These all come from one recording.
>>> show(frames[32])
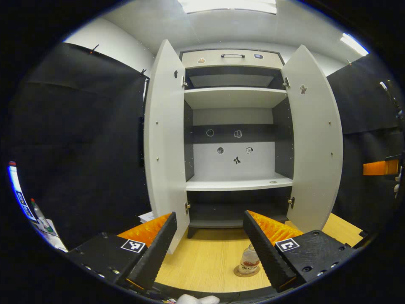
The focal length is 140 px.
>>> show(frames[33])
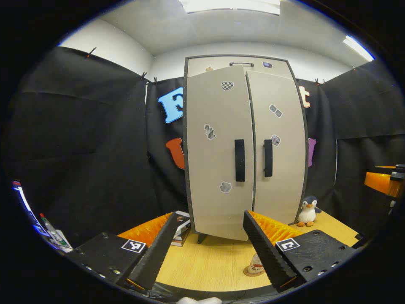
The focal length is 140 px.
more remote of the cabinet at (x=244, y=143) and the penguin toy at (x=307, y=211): the penguin toy
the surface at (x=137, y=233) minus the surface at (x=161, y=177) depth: -100.6 cm
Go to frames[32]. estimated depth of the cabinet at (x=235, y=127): 72.8 cm
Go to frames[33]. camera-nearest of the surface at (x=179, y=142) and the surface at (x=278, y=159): the surface at (x=278, y=159)
